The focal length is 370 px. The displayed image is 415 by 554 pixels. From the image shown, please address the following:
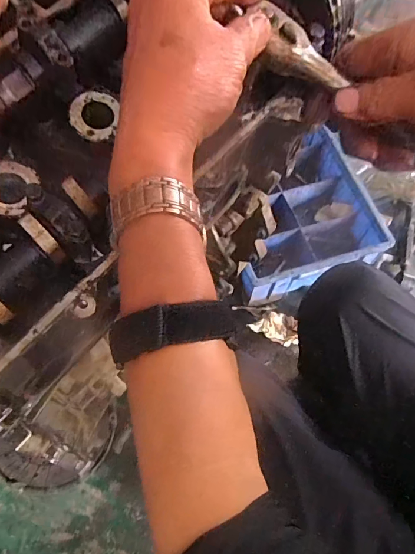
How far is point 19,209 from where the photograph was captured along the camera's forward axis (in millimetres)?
272

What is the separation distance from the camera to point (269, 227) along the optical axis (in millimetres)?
558

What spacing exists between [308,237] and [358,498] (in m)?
0.607

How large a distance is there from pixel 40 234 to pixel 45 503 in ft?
1.952

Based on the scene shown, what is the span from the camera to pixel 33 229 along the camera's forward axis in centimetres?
24.1

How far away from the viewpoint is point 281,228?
2.860ft

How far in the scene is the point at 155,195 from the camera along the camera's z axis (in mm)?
206

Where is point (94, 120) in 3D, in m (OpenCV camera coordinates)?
(-0.086, -0.102, 0.315)

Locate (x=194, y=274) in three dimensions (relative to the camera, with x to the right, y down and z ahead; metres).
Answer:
(-0.008, 0.005, 0.203)

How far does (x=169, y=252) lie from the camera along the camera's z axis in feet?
0.662

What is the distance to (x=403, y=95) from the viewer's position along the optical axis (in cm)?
26.7

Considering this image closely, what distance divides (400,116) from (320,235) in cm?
60.4

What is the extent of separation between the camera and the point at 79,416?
0.481 m

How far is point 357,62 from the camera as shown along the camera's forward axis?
293mm

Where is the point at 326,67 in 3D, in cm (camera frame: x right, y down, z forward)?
(7.6, -12.2, 29.7)
